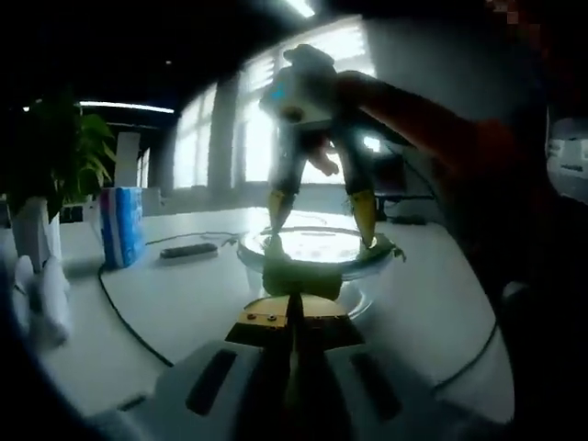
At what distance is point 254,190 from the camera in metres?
2.193

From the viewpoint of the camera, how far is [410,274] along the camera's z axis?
0.272 m

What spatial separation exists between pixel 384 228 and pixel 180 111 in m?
4.833

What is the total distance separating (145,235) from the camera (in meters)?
0.419

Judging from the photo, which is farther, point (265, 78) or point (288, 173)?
point (265, 78)

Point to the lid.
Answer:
[316,246]

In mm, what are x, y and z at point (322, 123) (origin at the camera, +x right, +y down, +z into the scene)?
(24, -90, 179)

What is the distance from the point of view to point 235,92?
2.321 m

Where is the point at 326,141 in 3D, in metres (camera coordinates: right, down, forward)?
(0.032, -0.083, 0.212)

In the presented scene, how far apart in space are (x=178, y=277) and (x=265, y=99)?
256 mm

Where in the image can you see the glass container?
(353, 299)

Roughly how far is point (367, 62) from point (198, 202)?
3.051 metres

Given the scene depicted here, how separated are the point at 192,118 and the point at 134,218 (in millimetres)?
3848

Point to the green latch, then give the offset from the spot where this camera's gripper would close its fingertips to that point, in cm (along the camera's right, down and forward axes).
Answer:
(300,277), offset (0.4, -0.6, 0.7)

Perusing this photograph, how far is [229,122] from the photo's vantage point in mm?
2408

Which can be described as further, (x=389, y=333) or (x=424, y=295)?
(x=424, y=295)

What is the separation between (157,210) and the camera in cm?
112.3

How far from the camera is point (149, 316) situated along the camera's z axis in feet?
0.430

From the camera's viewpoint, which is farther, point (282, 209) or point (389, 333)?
point (282, 209)

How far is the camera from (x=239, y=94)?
2.278 metres
